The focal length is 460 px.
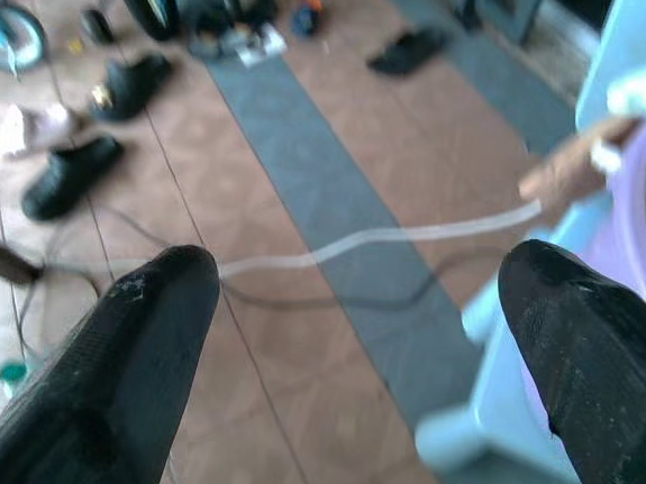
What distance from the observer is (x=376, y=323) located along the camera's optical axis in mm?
871

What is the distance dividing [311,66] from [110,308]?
1177 mm

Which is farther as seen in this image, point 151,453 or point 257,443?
point 257,443

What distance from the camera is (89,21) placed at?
1170mm

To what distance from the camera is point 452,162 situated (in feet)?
3.285

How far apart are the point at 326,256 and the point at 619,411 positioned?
34.31 inches

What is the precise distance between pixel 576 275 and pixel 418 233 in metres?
0.872

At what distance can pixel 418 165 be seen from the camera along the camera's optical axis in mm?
1002

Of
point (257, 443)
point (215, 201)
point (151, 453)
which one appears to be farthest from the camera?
point (215, 201)

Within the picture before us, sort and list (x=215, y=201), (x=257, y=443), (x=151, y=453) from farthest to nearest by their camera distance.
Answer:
(x=215, y=201) > (x=257, y=443) > (x=151, y=453)

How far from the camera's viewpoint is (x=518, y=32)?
1.090 metres

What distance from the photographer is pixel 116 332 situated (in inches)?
2.53

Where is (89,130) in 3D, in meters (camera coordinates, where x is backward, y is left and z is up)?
(-1.106, 0.566, 0.269)

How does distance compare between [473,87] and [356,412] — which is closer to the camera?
[356,412]

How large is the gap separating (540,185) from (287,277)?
60.4cm

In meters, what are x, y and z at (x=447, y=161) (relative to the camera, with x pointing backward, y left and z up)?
(-1.003, -0.278, 0.180)

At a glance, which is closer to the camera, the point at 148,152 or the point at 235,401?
the point at 235,401

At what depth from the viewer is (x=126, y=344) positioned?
63 millimetres

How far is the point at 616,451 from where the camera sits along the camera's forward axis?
0.063 m

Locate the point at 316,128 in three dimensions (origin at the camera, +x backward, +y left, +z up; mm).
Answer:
(-1067, 15, 266)

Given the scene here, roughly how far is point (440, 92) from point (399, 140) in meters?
0.182

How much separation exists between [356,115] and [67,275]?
2.376 feet

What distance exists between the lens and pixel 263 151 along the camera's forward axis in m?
1.048
